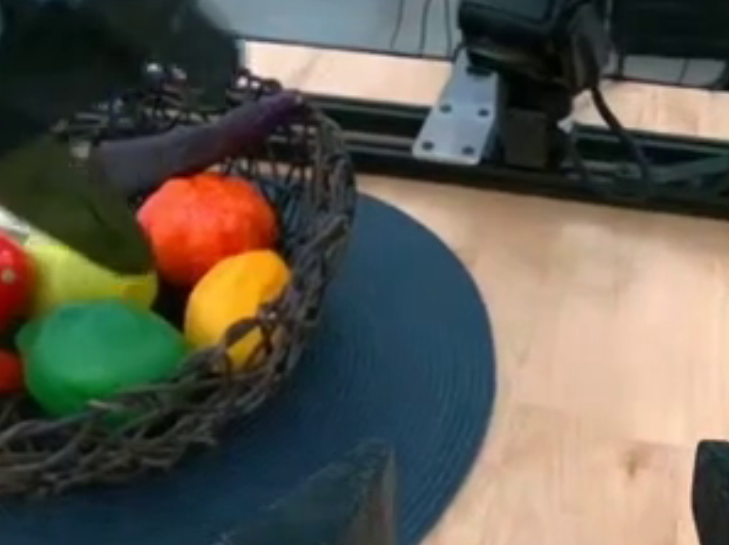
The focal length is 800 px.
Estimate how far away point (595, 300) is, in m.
0.503
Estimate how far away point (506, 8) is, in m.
0.491
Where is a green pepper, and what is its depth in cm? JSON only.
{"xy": [104, 347], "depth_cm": 37.8}
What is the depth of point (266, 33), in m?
2.594
